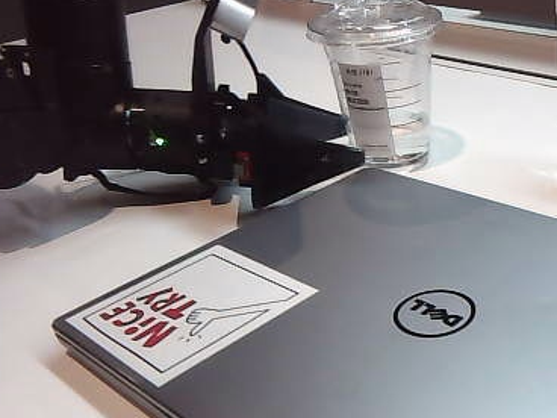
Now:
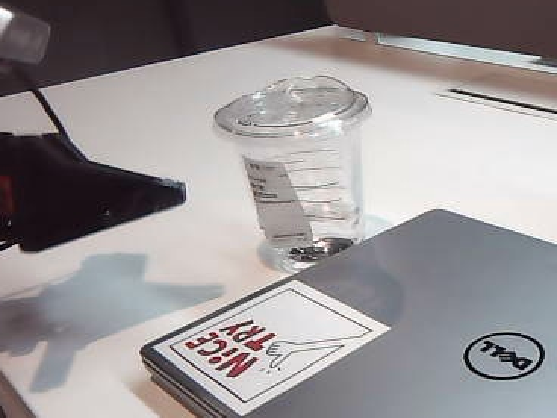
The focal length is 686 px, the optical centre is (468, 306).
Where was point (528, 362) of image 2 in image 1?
[459, 319]
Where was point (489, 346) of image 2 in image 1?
[419, 304]
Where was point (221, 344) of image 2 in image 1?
[138, 314]
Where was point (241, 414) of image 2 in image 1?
[158, 385]
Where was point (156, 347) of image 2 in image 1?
[69, 320]
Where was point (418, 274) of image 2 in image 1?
[348, 235]
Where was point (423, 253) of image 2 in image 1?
[353, 213]
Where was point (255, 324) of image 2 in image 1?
[174, 292]
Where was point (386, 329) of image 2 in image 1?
[313, 292]
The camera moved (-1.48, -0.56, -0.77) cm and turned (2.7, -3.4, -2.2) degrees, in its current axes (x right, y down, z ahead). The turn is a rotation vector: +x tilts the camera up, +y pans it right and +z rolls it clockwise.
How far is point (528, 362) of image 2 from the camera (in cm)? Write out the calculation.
Same point in image 1: (459, 319)
Lens distortion: small
With the camera's turn undone = (459, 319) rotated by (-2.7, 3.4, 2.2) degrees = (499, 352)
Disparity in x = 499 - 528 = -29 px
Pixels from centre = 499 - 468 = 31 px
Depth = (focal length * move right - pixels from centre * move ahead) / disparity = (686 * (-1.48) - 31 * (-0.77)) / (-29) = (-1015.28 - (-23.87)) / (-29) = -991.41 / (-29) = 34.2 cm
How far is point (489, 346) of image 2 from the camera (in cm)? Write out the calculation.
Same point in image 1: (419, 304)
Lens distortion: small
With the camera's turn undone = (419, 304) rotated by (-2.7, 3.4, 2.2) degrees = (459, 335)
Disparity in x = 459 - 489 = -30 px
Pixels from centre = 459 - 468 = -9 px
Depth = (focal length * move right - pixels from centre * move ahead) / disparity = (686 * (-1.48) - (-9) * (-0.77)) / (-30) = (-1015.28 - 6.93) / (-30) = -1022.21 / (-30) = 34.1 cm
